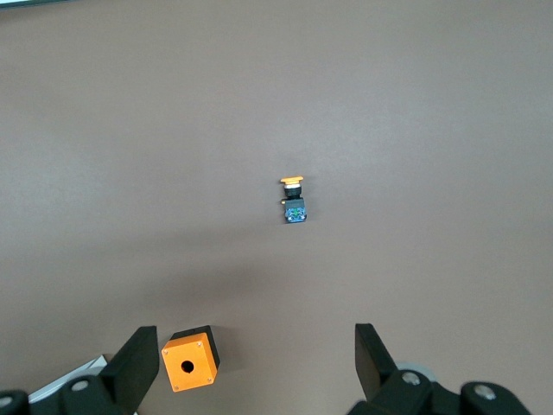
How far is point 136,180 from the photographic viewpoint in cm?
59.2

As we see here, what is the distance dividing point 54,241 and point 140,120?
0.891 ft

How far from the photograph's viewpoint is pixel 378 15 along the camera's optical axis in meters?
0.56

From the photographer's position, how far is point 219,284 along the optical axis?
605mm

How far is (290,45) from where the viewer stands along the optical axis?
0.57 meters

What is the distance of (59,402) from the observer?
0.10 metres

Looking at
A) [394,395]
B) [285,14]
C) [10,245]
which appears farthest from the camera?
[10,245]

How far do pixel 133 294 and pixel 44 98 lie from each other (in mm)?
381

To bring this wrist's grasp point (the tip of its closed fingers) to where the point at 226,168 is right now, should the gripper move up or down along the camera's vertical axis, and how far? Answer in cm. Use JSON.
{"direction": "up", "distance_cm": 13.1}

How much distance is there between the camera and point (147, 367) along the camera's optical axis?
0.14 m

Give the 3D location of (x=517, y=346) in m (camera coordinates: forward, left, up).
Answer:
(0.608, -0.438, -0.252)

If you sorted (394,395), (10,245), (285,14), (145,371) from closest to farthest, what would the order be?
1. (394,395)
2. (145,371)
3. (285,14)
4. (10,245)

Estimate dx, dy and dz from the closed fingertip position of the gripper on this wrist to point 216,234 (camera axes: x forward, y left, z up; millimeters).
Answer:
(434, 100, 14)

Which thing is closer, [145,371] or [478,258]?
[145,371]

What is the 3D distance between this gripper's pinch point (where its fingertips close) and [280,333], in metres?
0.48

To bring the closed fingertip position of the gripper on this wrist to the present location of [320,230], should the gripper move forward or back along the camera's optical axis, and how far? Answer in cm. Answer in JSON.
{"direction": "forward", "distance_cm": 43.2}

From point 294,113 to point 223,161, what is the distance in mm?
148

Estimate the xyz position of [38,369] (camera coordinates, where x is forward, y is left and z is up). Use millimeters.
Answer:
(624, 452, -302)

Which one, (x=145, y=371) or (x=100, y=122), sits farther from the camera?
(x=100, y=122)

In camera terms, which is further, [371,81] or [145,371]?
[371,81]

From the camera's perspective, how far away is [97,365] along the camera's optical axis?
0.59 m

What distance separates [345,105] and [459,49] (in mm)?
213

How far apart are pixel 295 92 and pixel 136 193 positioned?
0.33 meters

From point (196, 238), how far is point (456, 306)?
0.49 m

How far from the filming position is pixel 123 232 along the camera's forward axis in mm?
599

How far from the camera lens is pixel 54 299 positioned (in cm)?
61.1

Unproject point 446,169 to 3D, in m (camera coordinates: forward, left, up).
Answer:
(0.582, -0.294, 0.070)
